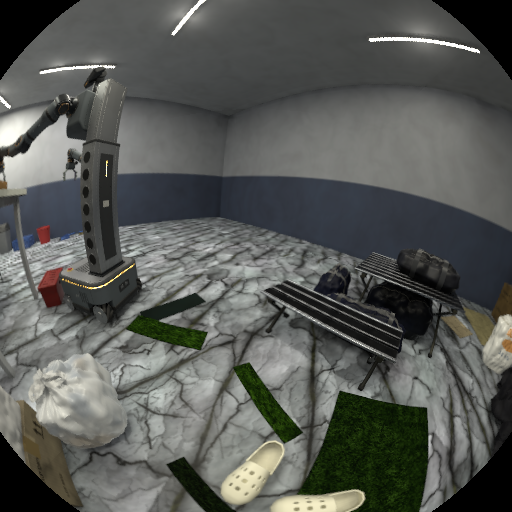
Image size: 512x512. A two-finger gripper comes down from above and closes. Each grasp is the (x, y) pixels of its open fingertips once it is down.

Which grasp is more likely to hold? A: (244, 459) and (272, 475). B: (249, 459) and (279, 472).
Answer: A

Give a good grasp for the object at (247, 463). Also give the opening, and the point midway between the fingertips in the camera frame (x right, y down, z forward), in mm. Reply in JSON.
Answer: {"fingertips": [[240, 464], [270, 478]], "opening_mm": 90, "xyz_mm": [-3, 556, 245]}

